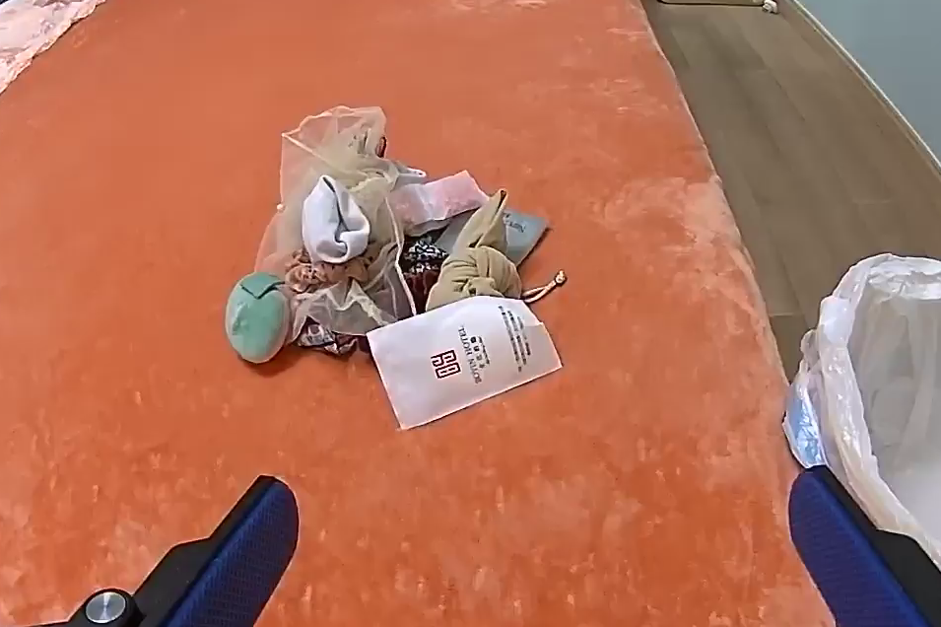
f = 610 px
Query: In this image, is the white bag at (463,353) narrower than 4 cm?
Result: no
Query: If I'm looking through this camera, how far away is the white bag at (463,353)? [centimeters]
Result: roughly 37.7 cm
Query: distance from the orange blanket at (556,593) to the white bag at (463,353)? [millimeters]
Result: roughly 157 mm
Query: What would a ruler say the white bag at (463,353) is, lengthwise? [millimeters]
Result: roughly 106 mm
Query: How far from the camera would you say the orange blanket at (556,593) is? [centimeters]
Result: roughly 30.2 cm
